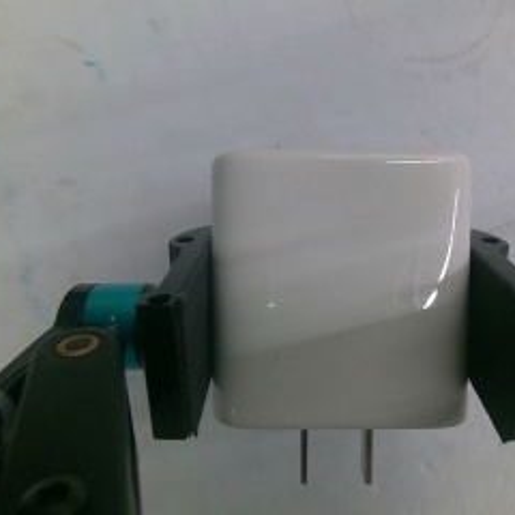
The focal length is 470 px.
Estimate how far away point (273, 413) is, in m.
0.087
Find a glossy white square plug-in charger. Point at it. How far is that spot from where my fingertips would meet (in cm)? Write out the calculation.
Where the fingertips would meet: pixel (334, 284), depth: about 11.2 cm
Glossy white square plug-in charger: pixel (340, 226), depth: about 8.5 cm
Forward = object depth - fingertip depth = 8.5 - 11.2 = -2.7 cm
Right of the fingertips: about -0.1 cm
Down from the fingertips: about -1.2 cm
Distance = sqrt(forward^2 + right^2 + down^2) = sqrt((-2.7)^2 + (-0.1)^2 + (-1.2)^2) = 3.0 cm
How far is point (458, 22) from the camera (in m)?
0.140
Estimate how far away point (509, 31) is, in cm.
14.0
